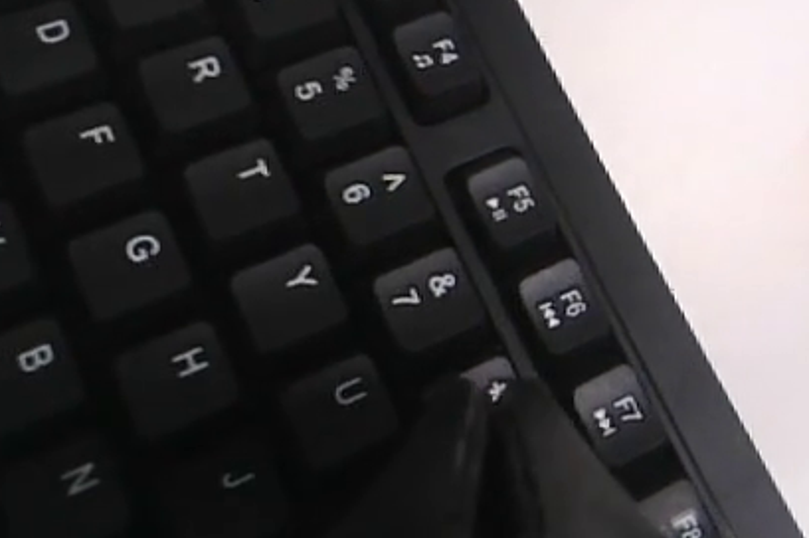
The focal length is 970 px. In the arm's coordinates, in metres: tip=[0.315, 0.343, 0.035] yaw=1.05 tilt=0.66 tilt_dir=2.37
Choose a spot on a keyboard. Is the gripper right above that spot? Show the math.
Keyboard: pixel (224, 169)
Where the gripper would land: (452, 502)
Offset right in the picture ≈ -0.036 m
Offset up in the picture ≈ 0.049 m
Picture right, in the arm's axes = (cos(yaw), sin(yaw)) = (cos(1.05), sin(1.05)) = (0.498, 0.867)
Picture up, in the arm's axes = (-sin(yaw), cos(yaw)) = (-0.867, 0.498)
Move = offset right × picture right + offset up × picture up = -0.036 × (0.498, 0.867) + 0.049 × (-0.867, 0.498) = (-0.060, -0.007) m
New position = tip + move = (0.315, 0.343) + (-0.060, -0.007) = (0.255, 0.336) m
Distance to move = √((-0.060)² + (-0.007)²) = 0.060 m
Lined up (within 0.02 m)? 0.060 ≥ 0.02, so no
